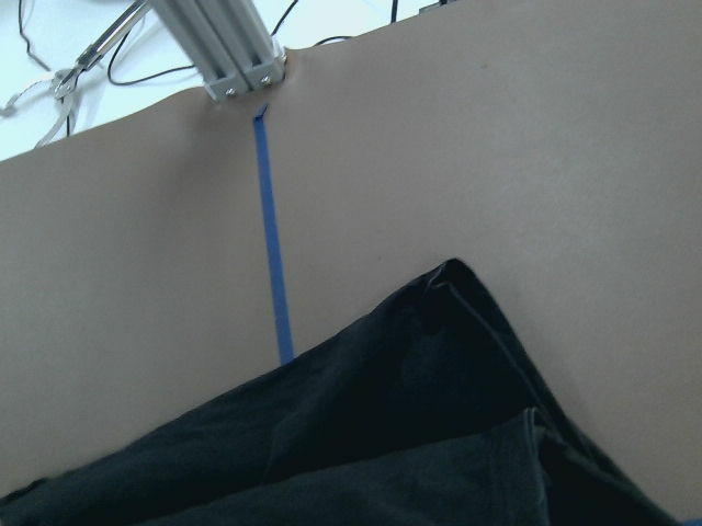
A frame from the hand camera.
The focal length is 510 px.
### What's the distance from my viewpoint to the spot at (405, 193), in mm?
Estimated at 359 millimetres.

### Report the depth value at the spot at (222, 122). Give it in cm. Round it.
It's 43 centimetres away.

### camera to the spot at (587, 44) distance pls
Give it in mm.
372 millimetres or so.

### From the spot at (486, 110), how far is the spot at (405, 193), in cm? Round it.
Around 9 centimetres.

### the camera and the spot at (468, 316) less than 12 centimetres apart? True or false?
False.

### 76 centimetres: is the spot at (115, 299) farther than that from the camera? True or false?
False.

